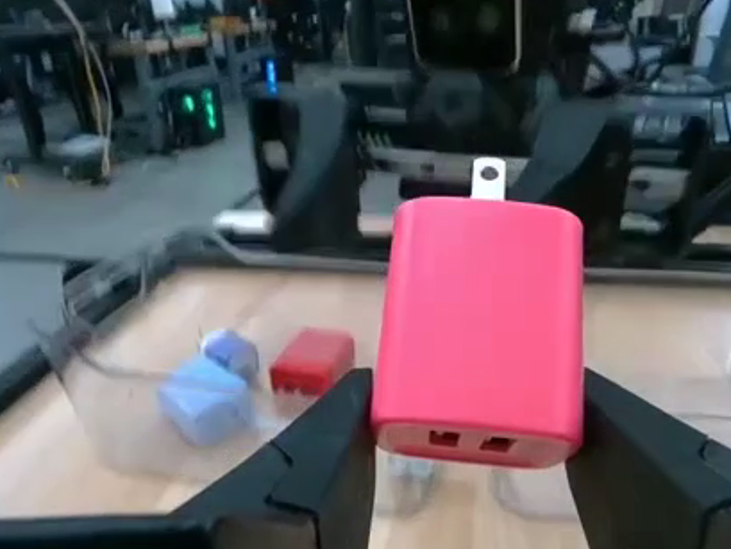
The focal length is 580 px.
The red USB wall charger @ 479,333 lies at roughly 9.0 cm from the camera.
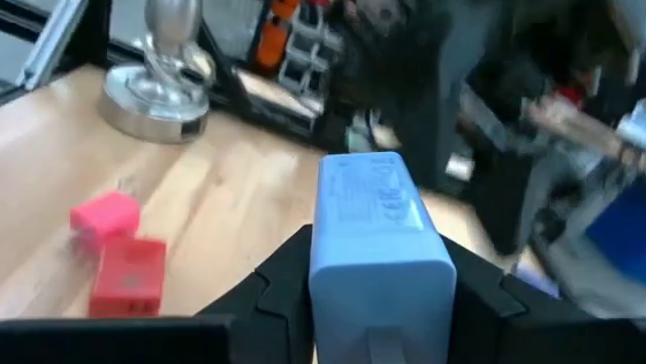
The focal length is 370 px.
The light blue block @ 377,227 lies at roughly 7.8 cm from the camera.
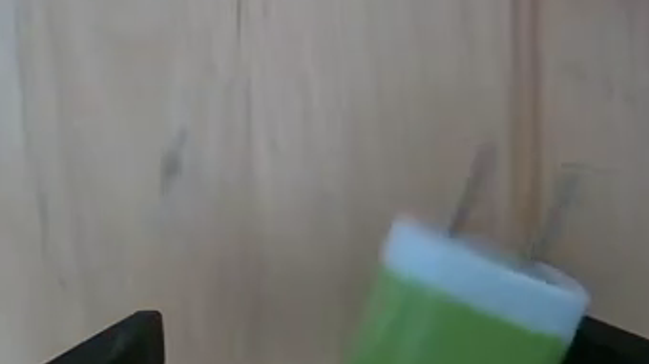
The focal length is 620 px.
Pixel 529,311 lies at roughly 8.5 cm from the camera.
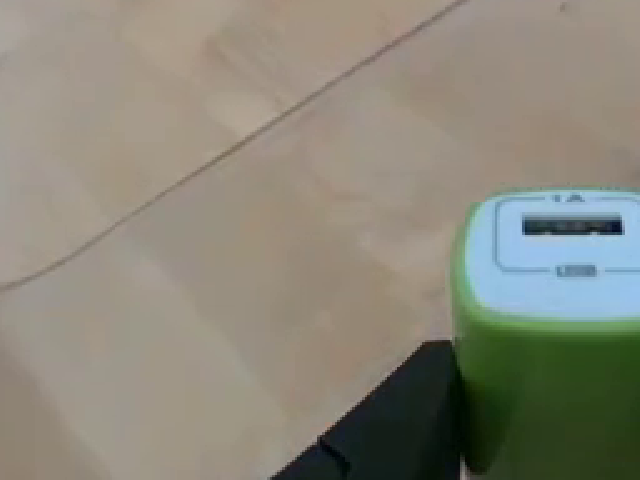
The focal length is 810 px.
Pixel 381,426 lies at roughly 7.8 cm from the camera.
